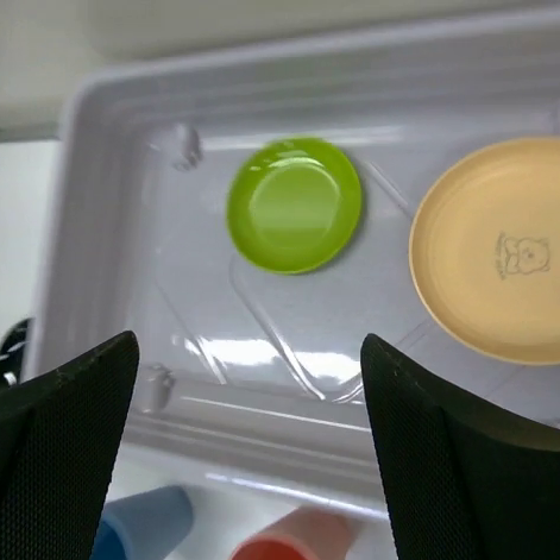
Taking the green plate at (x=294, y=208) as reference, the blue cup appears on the left side in the photo.
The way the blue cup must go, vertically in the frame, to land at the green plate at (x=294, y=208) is up.
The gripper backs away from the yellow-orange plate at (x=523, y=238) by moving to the left.
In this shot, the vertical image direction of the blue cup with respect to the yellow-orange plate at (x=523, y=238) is down.
